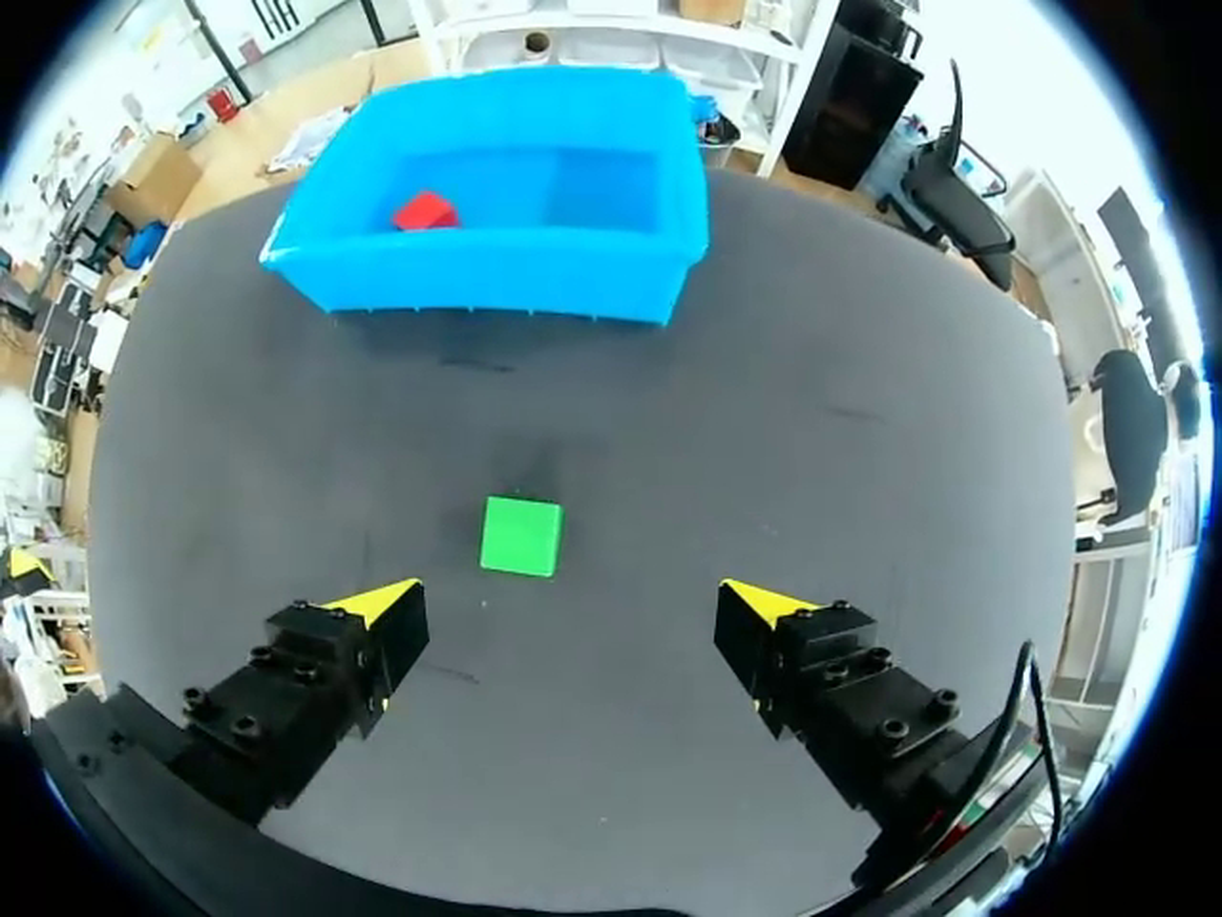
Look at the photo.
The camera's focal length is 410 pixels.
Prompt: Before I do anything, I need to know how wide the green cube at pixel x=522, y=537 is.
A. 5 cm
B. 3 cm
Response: B

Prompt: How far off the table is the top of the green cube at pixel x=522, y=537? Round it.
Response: 3 cm

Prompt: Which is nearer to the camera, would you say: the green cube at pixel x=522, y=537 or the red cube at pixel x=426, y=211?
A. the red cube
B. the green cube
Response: B

